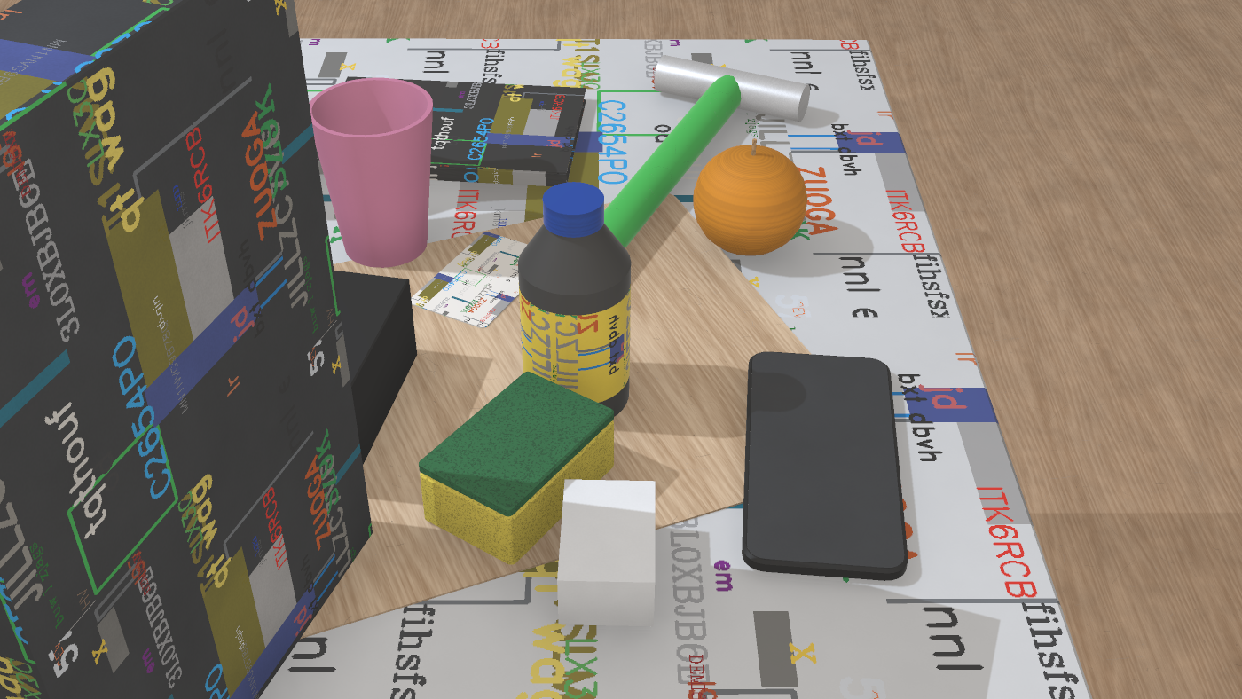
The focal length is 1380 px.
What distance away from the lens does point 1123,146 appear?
2.320m

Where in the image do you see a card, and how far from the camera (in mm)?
(475, 282), 825 mm

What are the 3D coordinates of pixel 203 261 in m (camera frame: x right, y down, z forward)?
(-0.144, -0.030, 0.474)

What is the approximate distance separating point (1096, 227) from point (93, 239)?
193.3cm

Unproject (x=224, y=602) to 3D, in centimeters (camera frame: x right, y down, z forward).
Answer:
(-15.5, 9.9, 53.9)

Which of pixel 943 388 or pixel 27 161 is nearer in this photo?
pixel 27 161

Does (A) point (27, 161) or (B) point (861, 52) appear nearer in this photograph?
(A) point (27, 161)

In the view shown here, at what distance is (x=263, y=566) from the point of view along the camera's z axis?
1.847ft

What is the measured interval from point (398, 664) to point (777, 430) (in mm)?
230

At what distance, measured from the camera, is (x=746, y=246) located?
2.701ft

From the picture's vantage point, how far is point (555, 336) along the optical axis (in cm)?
68.8

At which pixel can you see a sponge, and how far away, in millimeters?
(515, 466), 644 millimeters

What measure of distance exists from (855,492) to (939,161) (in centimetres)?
169.6

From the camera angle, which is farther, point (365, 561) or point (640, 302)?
point (640, 302)

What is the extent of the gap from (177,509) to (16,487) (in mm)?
90

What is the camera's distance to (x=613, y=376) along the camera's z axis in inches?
28.06

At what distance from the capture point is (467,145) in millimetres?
936

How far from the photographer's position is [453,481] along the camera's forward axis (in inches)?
25.04

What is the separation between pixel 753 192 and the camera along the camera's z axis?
0.807 m
